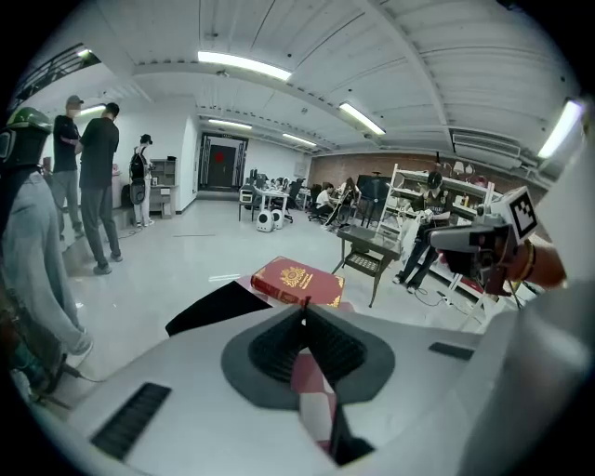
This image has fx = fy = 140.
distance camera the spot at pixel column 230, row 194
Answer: about 201.7in
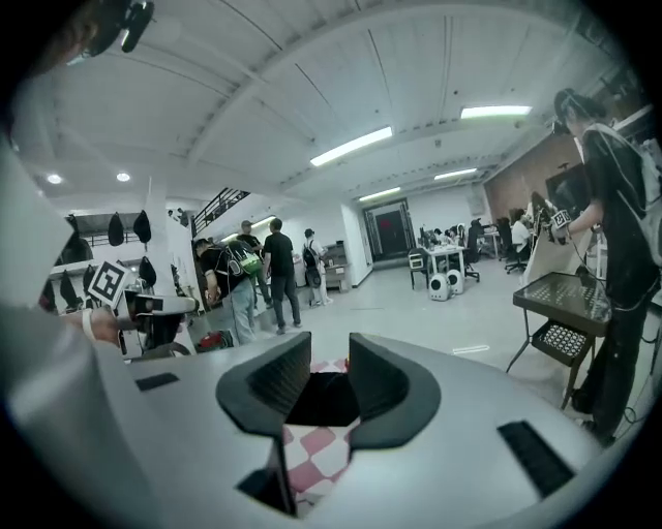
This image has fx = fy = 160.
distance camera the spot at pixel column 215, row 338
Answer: about 57.4in
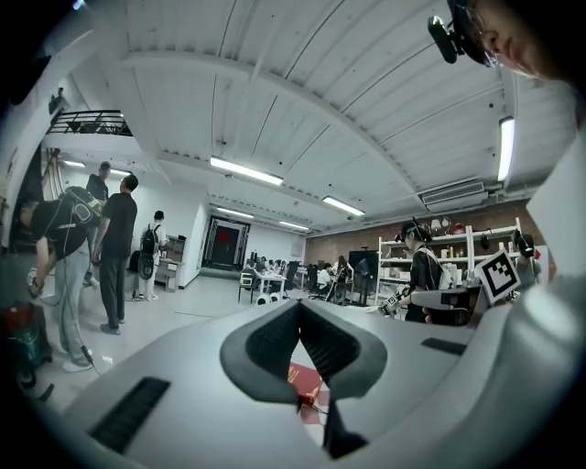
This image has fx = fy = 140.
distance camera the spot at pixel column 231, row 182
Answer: about 125.4in
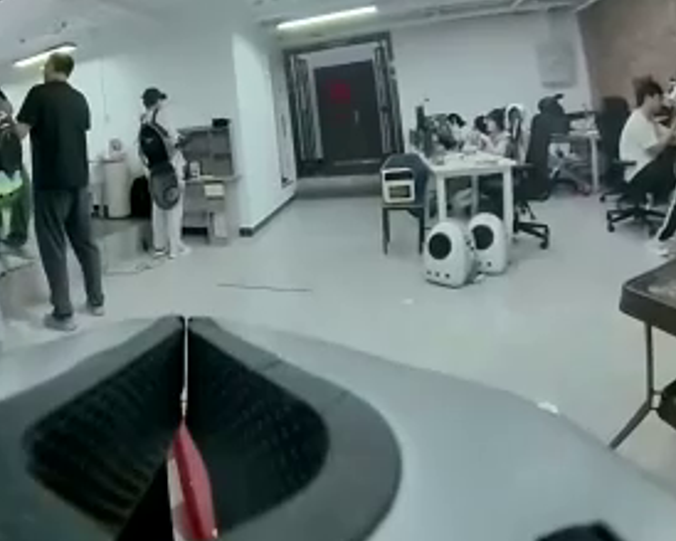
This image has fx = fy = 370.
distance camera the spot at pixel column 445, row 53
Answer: about 188.4in
